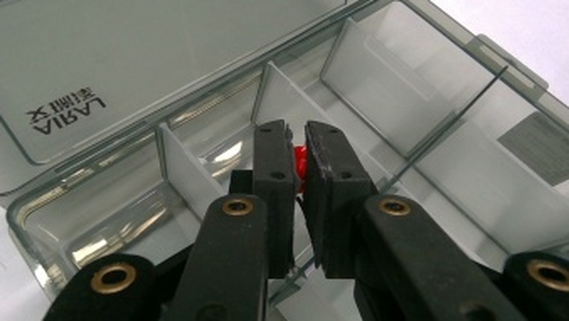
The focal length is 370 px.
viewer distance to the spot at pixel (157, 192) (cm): 14.7
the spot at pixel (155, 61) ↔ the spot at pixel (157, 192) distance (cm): 6.7
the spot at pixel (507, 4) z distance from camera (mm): 277
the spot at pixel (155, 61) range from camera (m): 0.173
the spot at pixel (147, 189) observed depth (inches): 5.7
